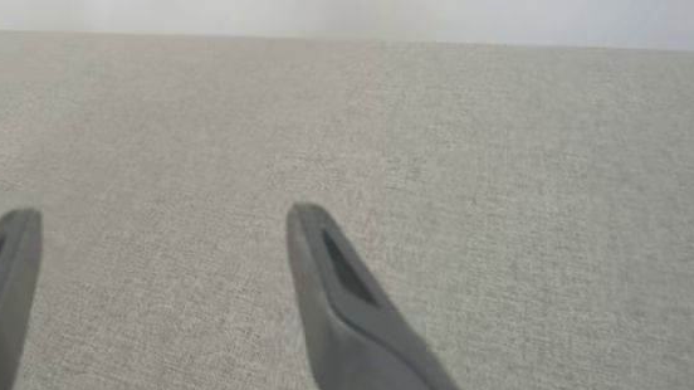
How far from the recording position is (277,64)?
0.386 meters

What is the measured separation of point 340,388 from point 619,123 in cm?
26.3

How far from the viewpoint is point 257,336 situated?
210mm

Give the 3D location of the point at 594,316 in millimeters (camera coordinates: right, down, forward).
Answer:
(76, 39, 218)

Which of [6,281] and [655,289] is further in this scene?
[655,289]

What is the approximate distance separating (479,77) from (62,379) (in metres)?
0.269

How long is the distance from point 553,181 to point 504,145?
32mm

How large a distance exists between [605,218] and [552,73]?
12.9 centimetres

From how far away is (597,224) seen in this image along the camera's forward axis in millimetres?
253

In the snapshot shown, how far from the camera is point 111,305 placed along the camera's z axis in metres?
0.220

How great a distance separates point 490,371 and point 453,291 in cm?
3.3

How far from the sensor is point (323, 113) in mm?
326

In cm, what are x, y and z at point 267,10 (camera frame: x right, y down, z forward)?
(-7.7, -18.0, 60.2)

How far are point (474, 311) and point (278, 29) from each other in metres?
0.453

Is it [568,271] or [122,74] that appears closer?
[568,271]

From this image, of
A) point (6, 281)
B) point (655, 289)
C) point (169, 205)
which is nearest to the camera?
point (6, 281)

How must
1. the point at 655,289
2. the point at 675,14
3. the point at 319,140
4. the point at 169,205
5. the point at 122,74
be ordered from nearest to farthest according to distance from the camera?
the point at 655,289
the point at 169,205
the point at 319,140
the point at 122,74
the point at 675,14

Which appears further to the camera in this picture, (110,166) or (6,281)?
(110,166)

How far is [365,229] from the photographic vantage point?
252mm

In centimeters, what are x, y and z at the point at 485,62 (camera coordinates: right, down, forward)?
(7.6, -7.6, 38.5)

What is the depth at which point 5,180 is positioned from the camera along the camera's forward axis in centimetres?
27.9

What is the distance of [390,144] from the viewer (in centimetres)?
29.9

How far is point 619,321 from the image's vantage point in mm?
217
